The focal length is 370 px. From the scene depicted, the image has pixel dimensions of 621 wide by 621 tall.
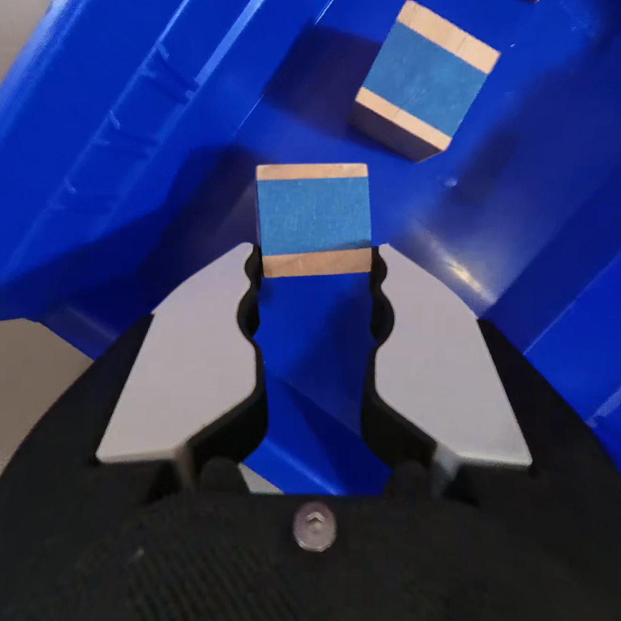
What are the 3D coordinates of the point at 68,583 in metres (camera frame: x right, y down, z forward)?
(-0.029, 0.032, 0.049)

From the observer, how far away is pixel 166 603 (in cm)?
4.8

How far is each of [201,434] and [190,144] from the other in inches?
4.61

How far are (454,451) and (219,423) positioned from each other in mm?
42

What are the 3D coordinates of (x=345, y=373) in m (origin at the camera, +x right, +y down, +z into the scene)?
(0.018, 0.032, 0.201)

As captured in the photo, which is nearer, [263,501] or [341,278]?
[263,501]

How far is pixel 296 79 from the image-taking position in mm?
160

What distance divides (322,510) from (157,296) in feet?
0.50

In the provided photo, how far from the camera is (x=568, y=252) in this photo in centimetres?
18.2

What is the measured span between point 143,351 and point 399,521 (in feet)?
0.20

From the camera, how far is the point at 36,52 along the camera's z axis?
2.82 inches

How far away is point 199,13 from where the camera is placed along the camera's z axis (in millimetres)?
96

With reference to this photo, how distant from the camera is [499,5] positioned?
15.0 centimetres

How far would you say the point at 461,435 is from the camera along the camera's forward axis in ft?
0.23

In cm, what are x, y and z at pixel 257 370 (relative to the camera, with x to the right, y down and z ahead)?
(-1.1, 1.2, 8.1)

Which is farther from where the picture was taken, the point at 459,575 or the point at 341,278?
the point at 341,278

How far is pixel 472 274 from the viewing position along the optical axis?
0.19 m

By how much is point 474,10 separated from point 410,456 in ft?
0.62

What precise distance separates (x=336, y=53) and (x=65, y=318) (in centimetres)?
15.9

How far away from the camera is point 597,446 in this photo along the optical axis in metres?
0.07
